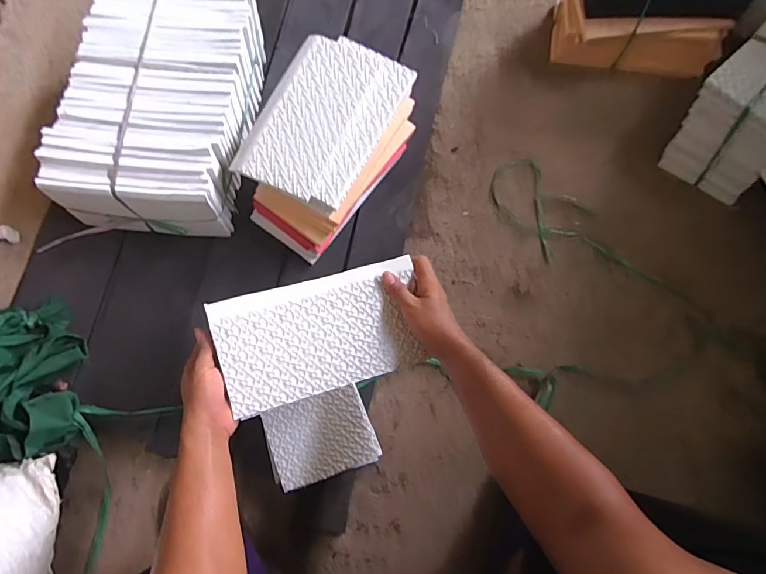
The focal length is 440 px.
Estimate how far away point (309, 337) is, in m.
0.584
